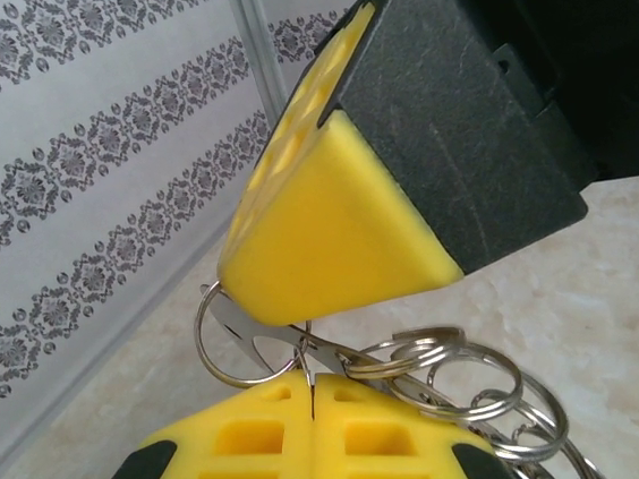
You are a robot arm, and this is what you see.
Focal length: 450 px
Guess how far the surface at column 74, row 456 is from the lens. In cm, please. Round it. 43 cm.
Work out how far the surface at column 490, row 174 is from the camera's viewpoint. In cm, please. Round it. 8 cm.
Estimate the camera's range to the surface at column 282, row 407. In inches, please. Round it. 3 in.
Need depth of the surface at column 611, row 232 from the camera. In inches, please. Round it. 20 in.
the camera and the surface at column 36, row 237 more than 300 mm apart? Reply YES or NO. YES.
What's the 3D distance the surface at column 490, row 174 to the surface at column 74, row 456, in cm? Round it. 50 cm.
